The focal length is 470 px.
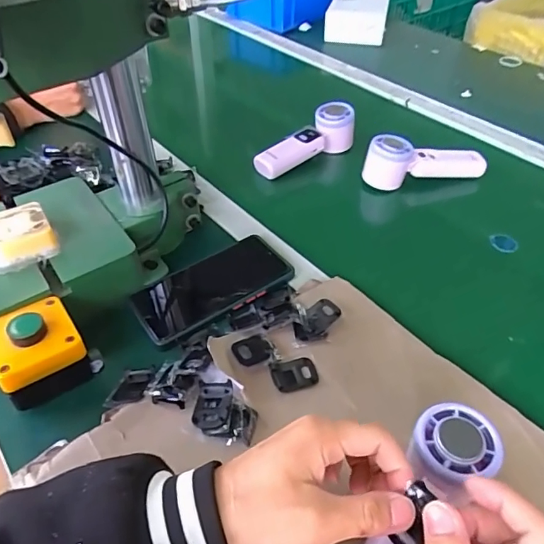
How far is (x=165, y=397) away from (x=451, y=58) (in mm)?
897

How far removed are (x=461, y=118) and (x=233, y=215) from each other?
442 mm

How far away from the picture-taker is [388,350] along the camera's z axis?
1.403 feet

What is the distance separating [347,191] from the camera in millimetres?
664

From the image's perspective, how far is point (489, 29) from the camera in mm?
959

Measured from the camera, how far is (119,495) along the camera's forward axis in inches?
10.20

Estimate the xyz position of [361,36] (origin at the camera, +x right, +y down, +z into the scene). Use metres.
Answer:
(0.194, -0.513, 1.027)

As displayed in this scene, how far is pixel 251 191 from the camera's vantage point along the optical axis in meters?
0.72

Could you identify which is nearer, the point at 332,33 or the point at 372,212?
the point at 372,212

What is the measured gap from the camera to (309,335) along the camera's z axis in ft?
1.42

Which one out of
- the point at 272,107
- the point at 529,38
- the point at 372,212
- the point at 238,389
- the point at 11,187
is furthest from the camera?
the point at 272,107

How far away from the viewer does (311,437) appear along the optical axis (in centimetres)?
27.2

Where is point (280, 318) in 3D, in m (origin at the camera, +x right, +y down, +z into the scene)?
(0.008, 0.044, 0.450)

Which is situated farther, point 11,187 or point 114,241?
point 11,187

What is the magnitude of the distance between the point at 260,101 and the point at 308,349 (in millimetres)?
919

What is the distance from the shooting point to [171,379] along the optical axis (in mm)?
403

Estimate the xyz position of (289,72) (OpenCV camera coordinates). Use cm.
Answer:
(3.8, -44.0, 104.0)

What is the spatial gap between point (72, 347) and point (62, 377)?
5.2 cm

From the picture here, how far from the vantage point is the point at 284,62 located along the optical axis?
1.03 m

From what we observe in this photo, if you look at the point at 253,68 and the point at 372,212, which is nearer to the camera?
the point at 372,212

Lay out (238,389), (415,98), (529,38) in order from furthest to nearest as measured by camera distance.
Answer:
(529,38) → (415,98) → (238,389)

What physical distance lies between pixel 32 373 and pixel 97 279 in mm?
106
